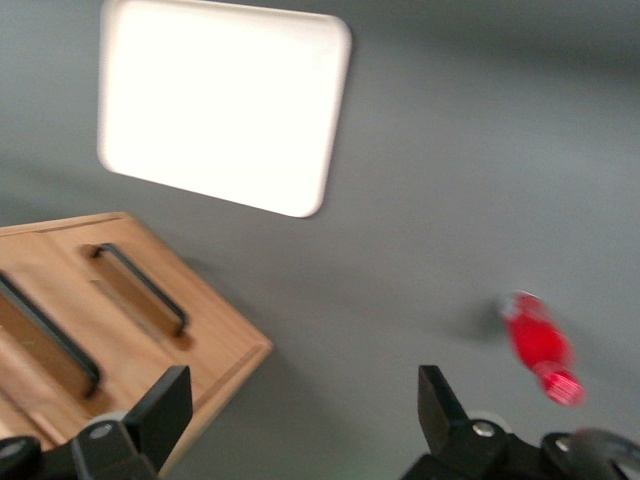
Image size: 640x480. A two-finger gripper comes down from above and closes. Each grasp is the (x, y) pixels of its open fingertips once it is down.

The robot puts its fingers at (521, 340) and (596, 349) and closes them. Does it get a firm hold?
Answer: No

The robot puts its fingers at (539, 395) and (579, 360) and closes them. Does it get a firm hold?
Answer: Yes

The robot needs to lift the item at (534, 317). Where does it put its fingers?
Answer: [[518, 369], [592, 378]]

